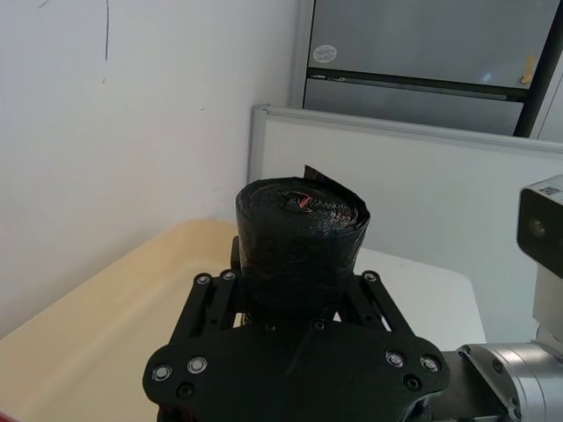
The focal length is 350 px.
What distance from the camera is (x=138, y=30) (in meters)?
0.439

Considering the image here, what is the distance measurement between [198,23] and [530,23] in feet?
2.683

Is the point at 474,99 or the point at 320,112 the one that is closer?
the point at 320,112

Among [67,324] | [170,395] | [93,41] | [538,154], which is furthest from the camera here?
[538,154]

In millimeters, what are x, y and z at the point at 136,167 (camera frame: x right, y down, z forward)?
(-205, -67, 489)

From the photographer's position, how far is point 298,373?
0.318 ft

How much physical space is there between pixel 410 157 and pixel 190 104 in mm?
452

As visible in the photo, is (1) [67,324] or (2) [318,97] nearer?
(1) [67,324]

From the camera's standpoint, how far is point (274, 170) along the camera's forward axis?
82.2 centimetres

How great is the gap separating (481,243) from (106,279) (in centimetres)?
72.7

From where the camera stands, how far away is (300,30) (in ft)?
3.126

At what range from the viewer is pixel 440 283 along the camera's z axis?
58.9cm

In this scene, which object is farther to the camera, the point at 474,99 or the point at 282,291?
the point at 474,99

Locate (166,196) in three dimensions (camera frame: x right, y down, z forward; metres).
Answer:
(-0.189, -0.031, 0.568)

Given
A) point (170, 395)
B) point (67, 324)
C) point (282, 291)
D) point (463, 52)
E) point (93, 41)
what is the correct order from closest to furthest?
point (170, 395) → point (282, 291) → point (67, 324) → point (93, 41) → point (463, 52)

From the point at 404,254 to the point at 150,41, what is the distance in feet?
2.171

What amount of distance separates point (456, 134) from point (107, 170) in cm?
62.8

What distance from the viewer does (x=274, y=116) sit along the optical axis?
77.1cm

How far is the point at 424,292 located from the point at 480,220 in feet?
0.922

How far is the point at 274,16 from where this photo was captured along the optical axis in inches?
31.25

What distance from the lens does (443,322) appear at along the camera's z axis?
497 millimetres

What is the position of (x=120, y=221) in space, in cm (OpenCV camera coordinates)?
(-22.4, 1.0, 48.1)

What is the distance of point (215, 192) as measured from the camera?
2.356 feet
